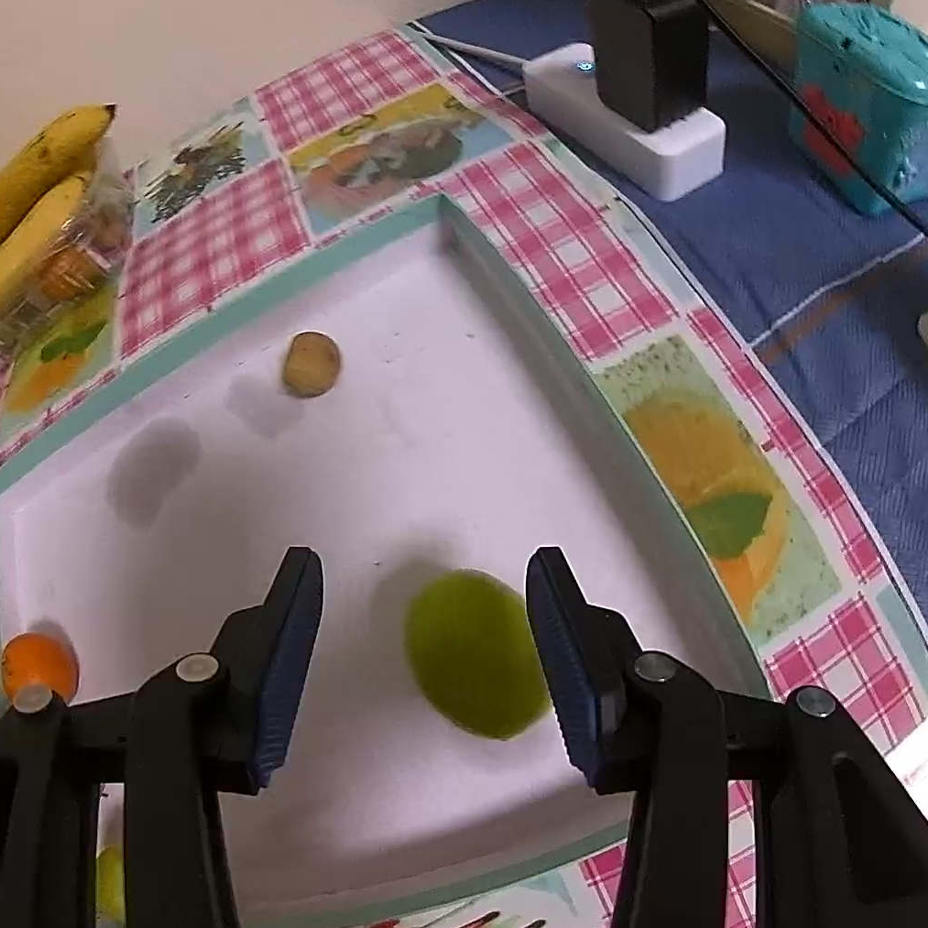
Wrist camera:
[request] Approaching the small brown fruit at x=311, y=365 to sweep it over to the white charger block at x=679, y=152: come at it from the right or left, in camera terms?
[reply] left
[request] If the image were rotated 180 degrees, which side of the small brown fruit at x=311, y=365 would the white charger block at x=679, y=152 be on, left or right?
[reply] left
